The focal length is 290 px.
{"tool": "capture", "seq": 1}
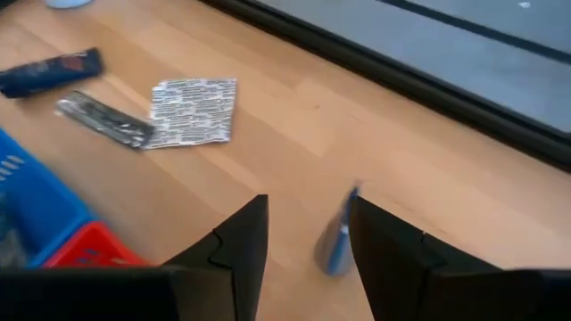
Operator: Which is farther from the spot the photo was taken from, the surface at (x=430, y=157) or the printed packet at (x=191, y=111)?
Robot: Probably the printed packet at (x=191, y=111).
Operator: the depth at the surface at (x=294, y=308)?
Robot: 8.1 inches.
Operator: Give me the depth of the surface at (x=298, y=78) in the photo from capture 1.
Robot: Its depth is about 11.8 inches.
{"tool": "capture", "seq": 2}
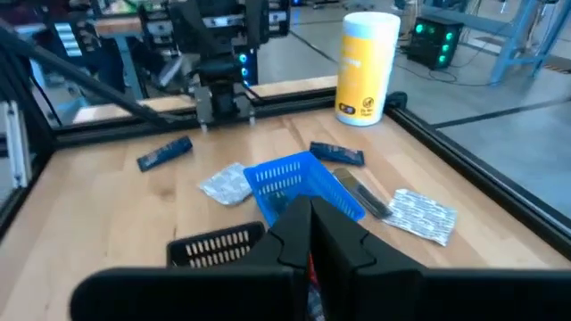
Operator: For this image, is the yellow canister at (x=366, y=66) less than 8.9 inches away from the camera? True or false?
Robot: False
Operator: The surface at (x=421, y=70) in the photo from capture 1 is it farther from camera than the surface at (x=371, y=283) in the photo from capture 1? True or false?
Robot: True
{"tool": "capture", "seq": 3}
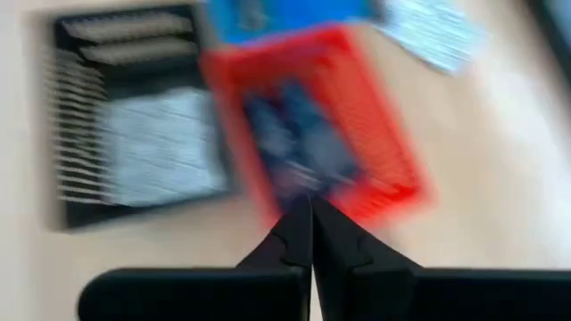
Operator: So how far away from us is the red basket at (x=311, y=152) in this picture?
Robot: Around 9.3 inches.
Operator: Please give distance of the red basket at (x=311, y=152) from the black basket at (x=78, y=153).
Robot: Around 6.6 inches.
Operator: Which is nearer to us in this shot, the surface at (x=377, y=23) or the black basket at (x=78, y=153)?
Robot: The black basket at (x=78, y=153).
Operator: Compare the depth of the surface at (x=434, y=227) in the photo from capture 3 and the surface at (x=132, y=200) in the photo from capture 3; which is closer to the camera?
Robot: The closer one is the surface at (x=132, y=200) in the photo from capture 3.
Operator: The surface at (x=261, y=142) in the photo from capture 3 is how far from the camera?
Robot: Estimated at 9.0 inches.
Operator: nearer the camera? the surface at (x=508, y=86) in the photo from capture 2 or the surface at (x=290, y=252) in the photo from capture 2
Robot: The surface at (x=290, y=252) in the photo from capture 2, I think.
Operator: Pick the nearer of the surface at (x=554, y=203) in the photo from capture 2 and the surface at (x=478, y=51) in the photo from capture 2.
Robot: The surface at (x=554, y=203) in the photo from capture 2 is closer.
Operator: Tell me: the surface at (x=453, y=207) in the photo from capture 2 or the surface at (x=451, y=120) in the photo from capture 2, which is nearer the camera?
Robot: Closer: the surface at (x=453, y=207) in the photo from capture 2
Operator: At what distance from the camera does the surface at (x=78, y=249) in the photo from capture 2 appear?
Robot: Close to 15.1 inches.
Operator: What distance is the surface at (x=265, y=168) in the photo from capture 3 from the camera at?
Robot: Estimated at 8.9 inches.
